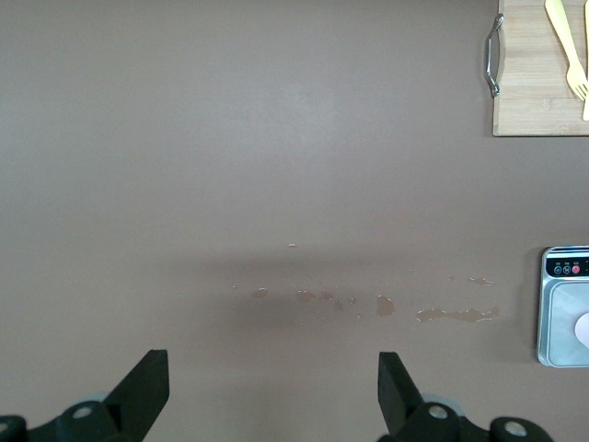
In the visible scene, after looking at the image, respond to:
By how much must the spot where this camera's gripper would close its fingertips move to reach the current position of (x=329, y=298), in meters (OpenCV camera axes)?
(0.064, 0.059, 0.424)

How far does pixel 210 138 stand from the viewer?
554 millimetres

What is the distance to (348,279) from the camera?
58.5 centimetres

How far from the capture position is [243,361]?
0.601 metres

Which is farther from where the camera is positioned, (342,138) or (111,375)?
(111,375)

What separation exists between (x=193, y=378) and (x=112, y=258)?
242mm

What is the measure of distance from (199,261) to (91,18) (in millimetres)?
399

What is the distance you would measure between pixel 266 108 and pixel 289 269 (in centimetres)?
25.7

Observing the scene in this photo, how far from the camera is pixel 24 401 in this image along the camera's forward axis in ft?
1.989

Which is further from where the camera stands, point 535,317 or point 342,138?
point 535,317

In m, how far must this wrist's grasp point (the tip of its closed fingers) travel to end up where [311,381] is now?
0.489

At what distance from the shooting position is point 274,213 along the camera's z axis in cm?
57.0

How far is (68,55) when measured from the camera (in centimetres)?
53.6

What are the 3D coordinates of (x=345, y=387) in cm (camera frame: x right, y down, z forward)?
(8.3, 27.8, 60.9)

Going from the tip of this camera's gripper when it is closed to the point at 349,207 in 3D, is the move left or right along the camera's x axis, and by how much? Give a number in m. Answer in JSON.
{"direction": "right", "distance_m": 0.093}

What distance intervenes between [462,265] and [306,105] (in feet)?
1.184

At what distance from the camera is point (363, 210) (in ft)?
1.874

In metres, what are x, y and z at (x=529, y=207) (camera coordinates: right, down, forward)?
(0.376, -0.028, 0.573)

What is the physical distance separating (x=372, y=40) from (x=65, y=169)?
20.33 inches

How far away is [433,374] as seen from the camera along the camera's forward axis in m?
0.607

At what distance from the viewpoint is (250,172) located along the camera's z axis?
562mm

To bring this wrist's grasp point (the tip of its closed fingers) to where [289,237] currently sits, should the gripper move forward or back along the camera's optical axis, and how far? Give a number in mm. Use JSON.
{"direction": "forward", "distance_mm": 411}

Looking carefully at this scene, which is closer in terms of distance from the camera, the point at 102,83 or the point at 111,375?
the point at 102,83

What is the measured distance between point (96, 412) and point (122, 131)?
1.751ft

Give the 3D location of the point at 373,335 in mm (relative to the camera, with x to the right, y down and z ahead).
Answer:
(127, 186, 597)
